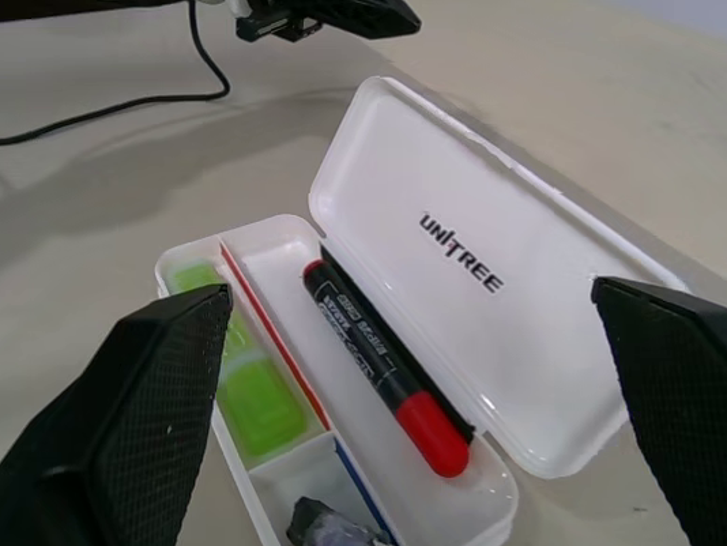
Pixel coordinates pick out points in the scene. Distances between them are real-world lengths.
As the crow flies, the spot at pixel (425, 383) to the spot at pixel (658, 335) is 139 mm.
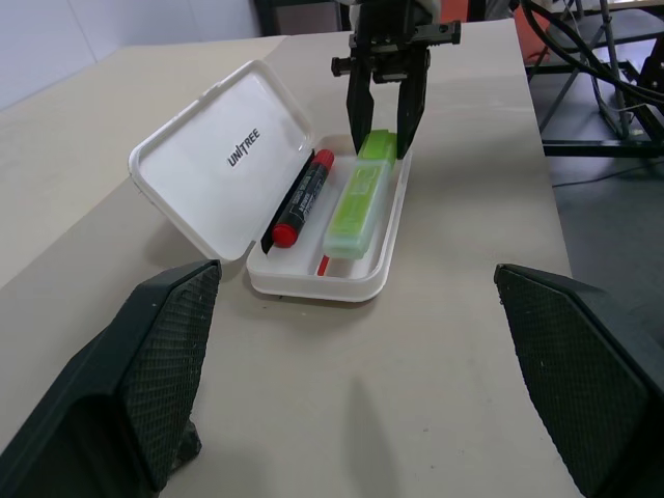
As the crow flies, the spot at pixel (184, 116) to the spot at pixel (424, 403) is 219 mm.
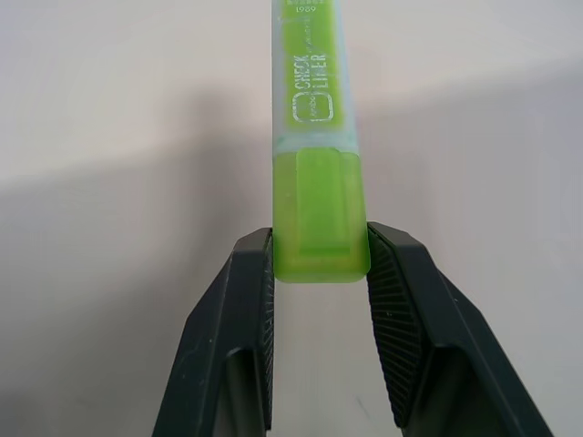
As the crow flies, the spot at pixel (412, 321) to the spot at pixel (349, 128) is 56 mm.
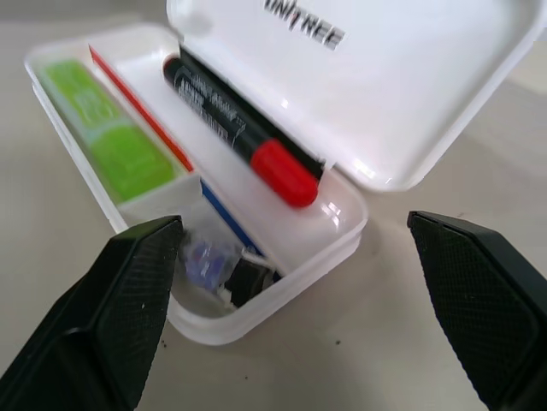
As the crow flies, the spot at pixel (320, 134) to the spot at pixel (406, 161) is 41 mm.
